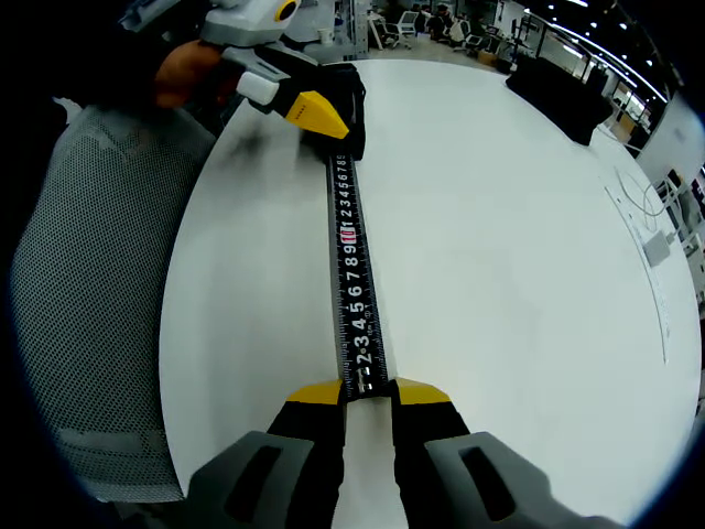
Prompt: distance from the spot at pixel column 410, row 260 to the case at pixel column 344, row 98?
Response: The Euclidean distance from the spot at pixel column 410, row 260 to the case at pixel column 344, row 98 measures 13.9 cm.

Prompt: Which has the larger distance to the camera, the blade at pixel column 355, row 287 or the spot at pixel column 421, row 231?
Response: Out of the blade at pixel column 355, row 287 and the spot at pixel column 421, row 231, the one further from the camera is the spot at pixel column 421, row 231.

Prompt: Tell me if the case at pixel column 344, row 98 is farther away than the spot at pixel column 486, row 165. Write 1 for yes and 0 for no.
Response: 0

